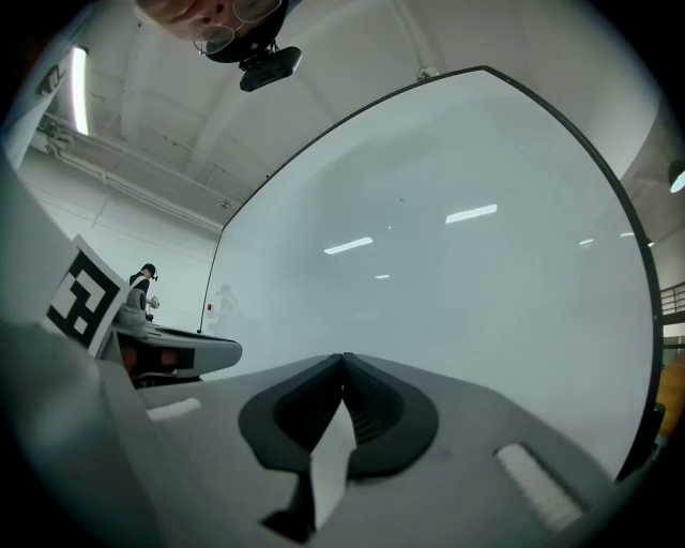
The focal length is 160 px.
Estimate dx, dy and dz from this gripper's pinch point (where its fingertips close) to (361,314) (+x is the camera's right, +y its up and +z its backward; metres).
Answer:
(0.025, 0.012, -0.050)

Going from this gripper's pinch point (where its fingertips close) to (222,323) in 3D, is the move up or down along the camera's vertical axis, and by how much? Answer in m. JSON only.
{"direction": "down", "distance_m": 0.097}

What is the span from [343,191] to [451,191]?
0.145 metres

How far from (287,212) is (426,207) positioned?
261mm

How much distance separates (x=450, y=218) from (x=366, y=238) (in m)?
0.087

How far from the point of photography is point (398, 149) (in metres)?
0.182

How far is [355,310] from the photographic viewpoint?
0.161m

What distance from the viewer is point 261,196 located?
0.457 m

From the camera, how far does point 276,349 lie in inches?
8.63

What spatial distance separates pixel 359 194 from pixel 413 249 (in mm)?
111

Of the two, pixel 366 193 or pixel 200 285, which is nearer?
pixel 366 193

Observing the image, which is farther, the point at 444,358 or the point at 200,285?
the point at 200,285

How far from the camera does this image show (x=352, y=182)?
21.6 centimetres

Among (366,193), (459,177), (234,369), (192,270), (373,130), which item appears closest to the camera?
(459,177)

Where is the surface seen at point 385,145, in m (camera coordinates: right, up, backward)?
(0.063, 0.188, -0.198)

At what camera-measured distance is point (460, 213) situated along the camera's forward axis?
4.81 inches

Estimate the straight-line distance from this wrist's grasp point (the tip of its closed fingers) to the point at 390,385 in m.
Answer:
0.051

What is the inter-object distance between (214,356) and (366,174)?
273mm

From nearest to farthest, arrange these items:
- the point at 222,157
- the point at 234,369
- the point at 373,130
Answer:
1. the point at 373,130
2. the point at 234,369
3. the point at 222,157

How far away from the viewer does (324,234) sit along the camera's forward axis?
8.62 inches

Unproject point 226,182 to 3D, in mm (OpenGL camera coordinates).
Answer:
(-2143, 1658, -2366)

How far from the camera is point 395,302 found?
5.51 inches

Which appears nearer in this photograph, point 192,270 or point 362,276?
point 362,276

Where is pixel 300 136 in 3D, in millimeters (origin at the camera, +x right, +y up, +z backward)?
(-600, 1906, -1830)

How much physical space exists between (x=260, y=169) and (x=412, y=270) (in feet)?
10.220

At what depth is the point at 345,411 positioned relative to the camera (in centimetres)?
13.6

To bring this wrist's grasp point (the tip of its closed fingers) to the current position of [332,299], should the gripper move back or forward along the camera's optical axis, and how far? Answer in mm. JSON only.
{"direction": "forward", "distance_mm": 76}
